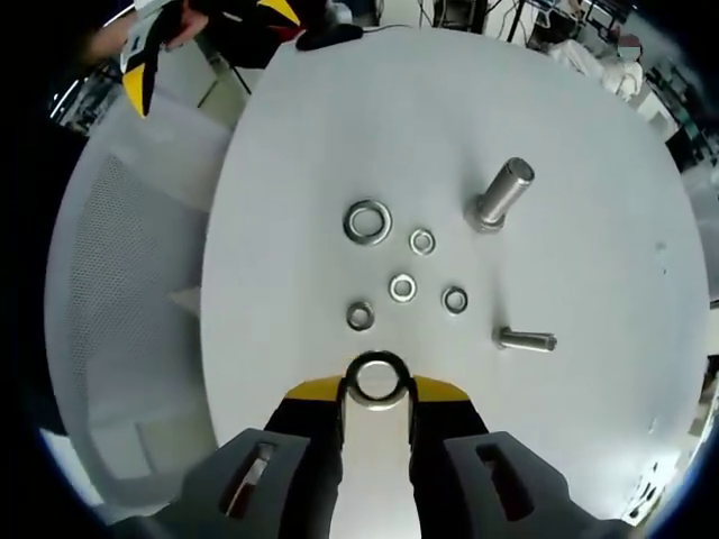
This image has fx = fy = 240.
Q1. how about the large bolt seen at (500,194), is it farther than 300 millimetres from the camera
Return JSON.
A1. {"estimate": false}

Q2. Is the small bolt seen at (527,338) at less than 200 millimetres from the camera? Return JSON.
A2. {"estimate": true}

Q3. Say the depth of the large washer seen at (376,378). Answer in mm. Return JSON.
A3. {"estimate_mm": 148}

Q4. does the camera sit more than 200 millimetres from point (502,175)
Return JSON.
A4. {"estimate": false}

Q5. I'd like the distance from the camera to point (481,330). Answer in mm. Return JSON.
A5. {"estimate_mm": 148}

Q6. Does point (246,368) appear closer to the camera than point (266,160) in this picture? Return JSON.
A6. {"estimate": true}

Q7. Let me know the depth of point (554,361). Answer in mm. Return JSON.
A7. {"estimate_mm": 136}

